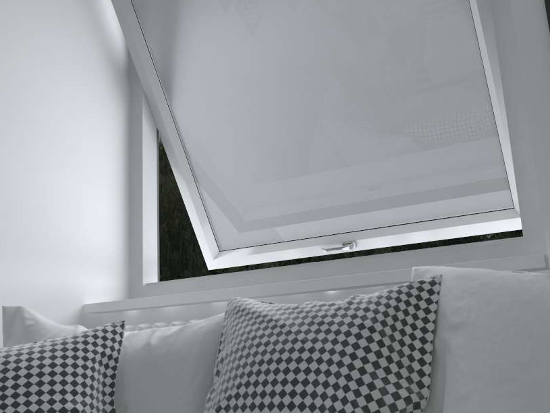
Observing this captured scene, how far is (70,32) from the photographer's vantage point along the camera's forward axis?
84.1 inches

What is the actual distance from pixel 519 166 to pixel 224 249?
50.3 inches

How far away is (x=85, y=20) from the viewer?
2208 millimetres

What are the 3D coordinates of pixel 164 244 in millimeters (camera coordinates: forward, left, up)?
(7718, 1421, -490)

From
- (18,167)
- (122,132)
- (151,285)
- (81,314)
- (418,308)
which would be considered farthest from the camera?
(122,132)

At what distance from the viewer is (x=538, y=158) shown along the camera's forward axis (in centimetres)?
140

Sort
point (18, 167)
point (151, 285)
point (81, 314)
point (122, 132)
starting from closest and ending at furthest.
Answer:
point (18, 167) → point (81, 314) → point (151, 285) → point (122, 132)

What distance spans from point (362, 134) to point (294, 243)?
1.70 ft

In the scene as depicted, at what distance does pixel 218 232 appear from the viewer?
8.04ft

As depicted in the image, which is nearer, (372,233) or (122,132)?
(372,233)

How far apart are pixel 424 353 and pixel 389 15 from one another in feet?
3.88

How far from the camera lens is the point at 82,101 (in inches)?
84.0

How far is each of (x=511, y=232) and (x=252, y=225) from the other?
394 cm

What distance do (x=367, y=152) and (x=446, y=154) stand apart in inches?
10.5

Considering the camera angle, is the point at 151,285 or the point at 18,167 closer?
the point at 18,167

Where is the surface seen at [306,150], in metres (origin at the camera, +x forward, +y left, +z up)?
(2.15, -0.11, 0.20)

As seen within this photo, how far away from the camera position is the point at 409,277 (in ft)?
4.73

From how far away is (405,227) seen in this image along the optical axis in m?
2.08

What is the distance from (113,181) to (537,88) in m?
1.46

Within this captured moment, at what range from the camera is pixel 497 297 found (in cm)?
100

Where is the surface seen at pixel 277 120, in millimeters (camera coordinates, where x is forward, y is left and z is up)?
(2162, -8, 310)

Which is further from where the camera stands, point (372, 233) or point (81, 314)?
point (372, 233)

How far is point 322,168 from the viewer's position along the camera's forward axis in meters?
2.15
